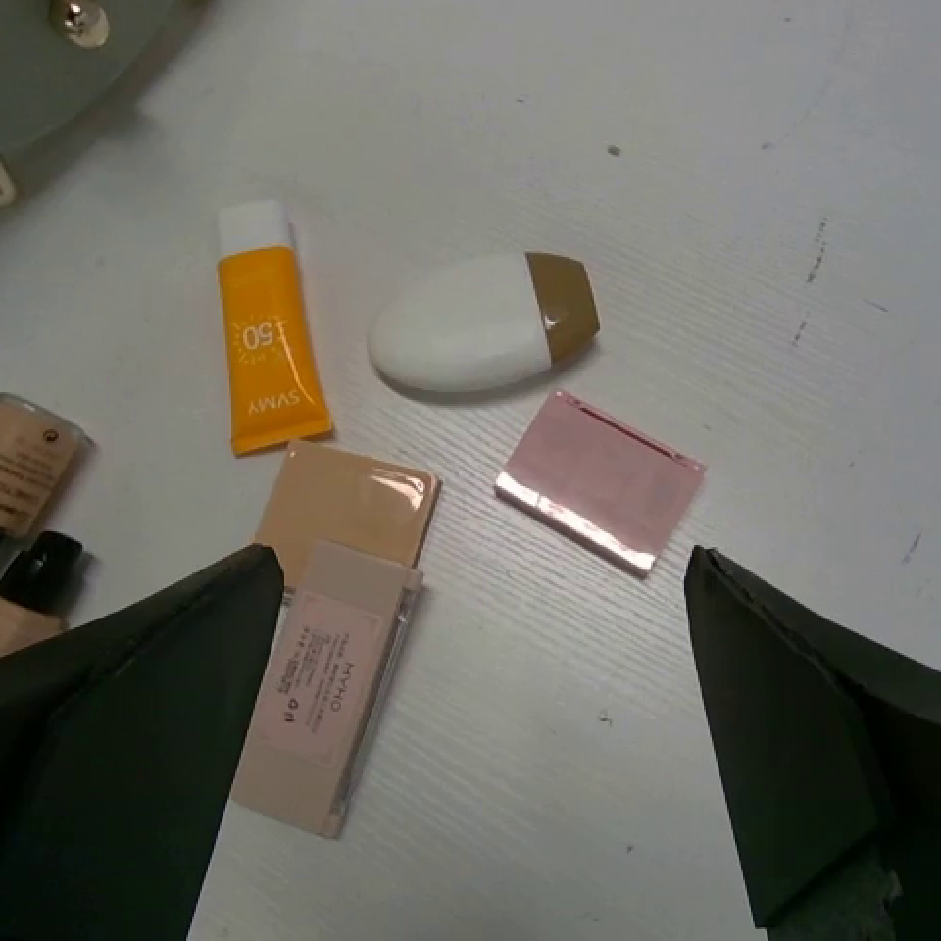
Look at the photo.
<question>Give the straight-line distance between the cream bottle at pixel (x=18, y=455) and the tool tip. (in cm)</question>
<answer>roughly 25.6 centimeters</answer>
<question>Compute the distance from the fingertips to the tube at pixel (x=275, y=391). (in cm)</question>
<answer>roughly 21.5 centimeters</answer>
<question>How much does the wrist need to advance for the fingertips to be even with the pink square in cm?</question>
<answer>roughly 12.4 centimeters</answer>
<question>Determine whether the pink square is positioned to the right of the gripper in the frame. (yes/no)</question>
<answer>yes</answer>
